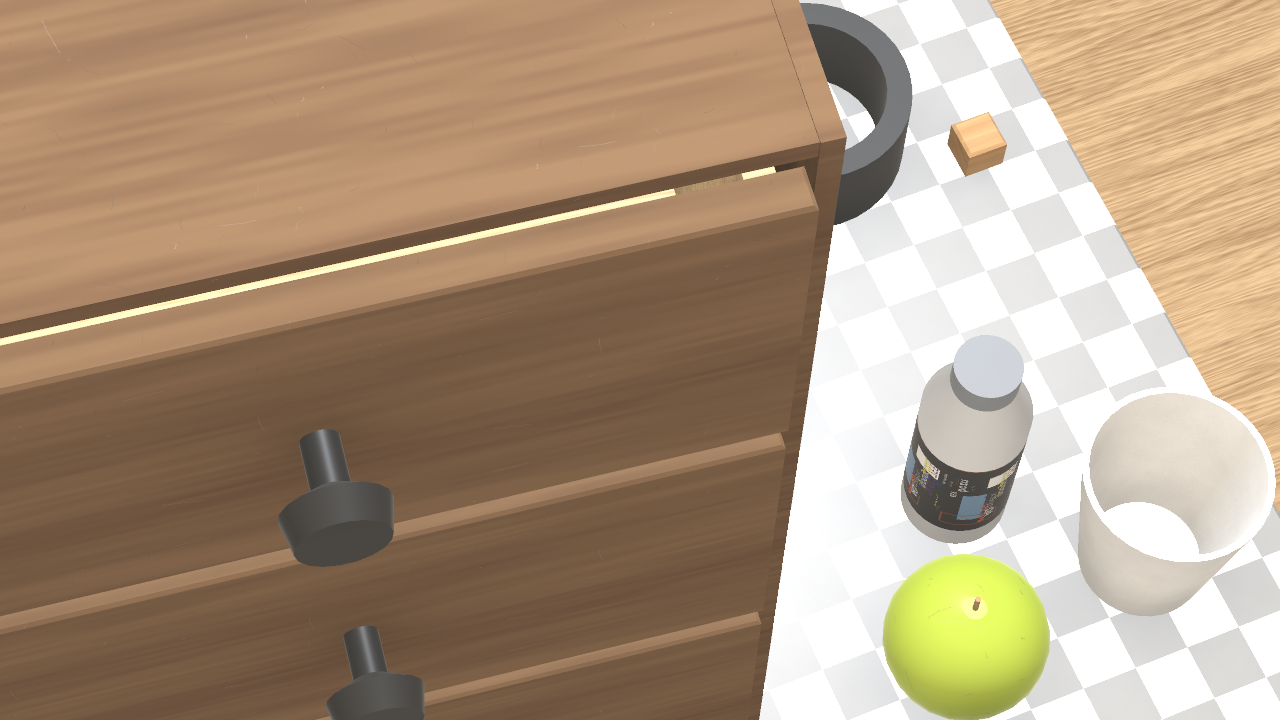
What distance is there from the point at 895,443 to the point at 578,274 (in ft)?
2.255

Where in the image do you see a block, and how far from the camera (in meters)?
(977, 144), 1.340 meters

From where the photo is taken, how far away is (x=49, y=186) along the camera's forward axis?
0.609m

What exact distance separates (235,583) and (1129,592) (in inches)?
23.70

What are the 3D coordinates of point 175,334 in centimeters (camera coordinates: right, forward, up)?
(-10.2, 60.2, 0.6)

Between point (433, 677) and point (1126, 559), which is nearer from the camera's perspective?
point (433, 677)

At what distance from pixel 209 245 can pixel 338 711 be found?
0.190 m

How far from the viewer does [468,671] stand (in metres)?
0.814

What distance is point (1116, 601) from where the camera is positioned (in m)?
1.240

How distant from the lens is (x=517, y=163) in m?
0.613

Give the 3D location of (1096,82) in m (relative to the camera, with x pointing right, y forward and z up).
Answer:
(0.401, 2.401, 0.243)

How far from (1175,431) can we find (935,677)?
0.522 feet

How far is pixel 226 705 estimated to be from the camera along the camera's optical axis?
787 millimetres

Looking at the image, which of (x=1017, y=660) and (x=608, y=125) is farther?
(x=1017, y=660)

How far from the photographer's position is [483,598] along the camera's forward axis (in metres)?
0.768

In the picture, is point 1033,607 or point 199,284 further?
point 1033,607

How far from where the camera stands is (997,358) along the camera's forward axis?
1160 millimetres

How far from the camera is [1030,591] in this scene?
3.919ft
